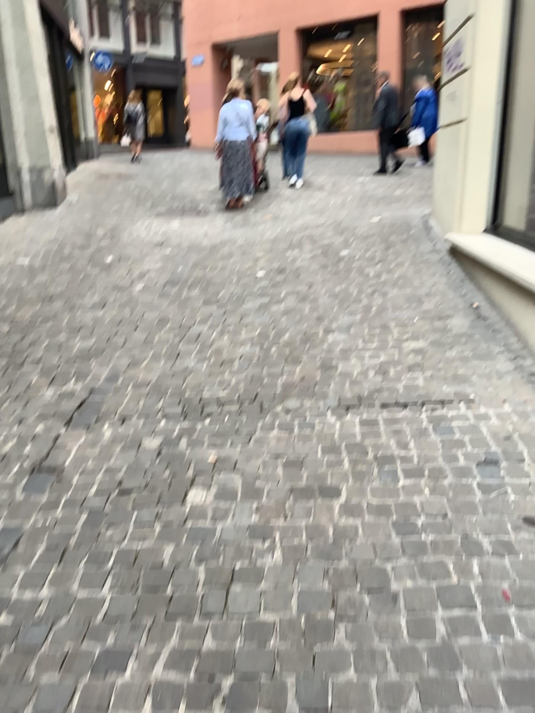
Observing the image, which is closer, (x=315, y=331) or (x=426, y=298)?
(x=315, y=331)

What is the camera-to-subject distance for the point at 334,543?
6.49 feet

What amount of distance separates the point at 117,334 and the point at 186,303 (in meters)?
0.61

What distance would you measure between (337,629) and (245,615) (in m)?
0.27

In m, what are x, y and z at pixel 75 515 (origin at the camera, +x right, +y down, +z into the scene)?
(-0.71, 0.62, 2.21)

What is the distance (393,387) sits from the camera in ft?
9.92

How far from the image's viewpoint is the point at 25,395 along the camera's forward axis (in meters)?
3.20

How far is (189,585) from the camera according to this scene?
1.84m

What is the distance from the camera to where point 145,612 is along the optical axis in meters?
1.75

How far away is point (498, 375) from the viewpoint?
3.04m

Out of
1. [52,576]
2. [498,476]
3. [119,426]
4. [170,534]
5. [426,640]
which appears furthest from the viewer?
[119,426]

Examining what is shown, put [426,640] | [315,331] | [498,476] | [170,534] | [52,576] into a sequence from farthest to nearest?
[315,331] > [498,476] > [170,534] > [52,576] > [426,640]

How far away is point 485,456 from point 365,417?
22.5 inches

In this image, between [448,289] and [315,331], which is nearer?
[315,331]

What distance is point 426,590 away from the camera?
5.77 ft

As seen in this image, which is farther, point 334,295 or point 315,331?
point 334,295

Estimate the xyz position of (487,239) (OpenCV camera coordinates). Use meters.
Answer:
(1.55, -0.76, 4.18)

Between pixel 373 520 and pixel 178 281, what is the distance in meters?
3.11

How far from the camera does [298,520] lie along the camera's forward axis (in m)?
2.10

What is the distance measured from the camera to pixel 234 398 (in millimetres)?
3031

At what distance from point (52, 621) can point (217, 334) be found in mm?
2336

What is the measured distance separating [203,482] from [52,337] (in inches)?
81.5

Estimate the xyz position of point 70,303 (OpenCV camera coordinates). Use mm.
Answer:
(-1450, -332, 4398)
